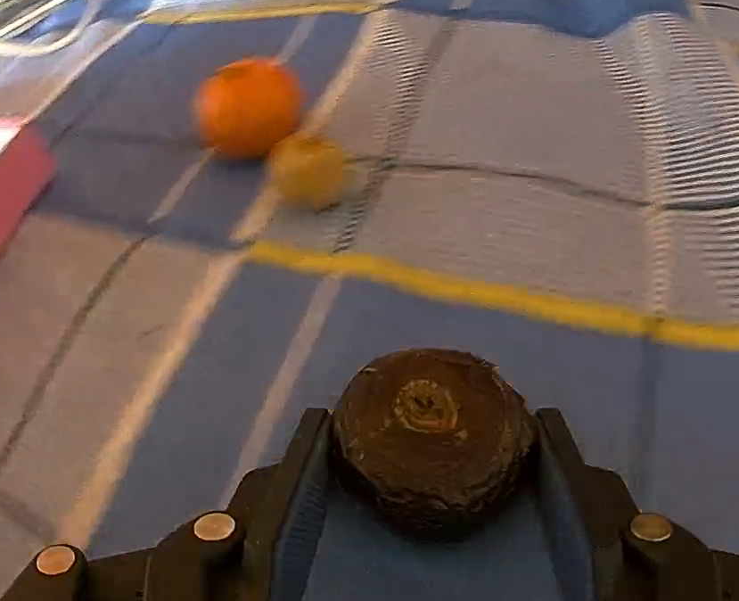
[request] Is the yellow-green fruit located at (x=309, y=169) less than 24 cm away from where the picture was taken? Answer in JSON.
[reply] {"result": true}
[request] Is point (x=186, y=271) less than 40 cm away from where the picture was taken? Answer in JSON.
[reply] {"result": true}
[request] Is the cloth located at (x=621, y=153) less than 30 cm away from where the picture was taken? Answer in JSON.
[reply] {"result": true}
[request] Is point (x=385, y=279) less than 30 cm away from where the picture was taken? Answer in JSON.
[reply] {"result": true}
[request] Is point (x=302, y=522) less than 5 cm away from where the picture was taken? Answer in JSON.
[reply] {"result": false}
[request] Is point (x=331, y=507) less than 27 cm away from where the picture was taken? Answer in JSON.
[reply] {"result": true}
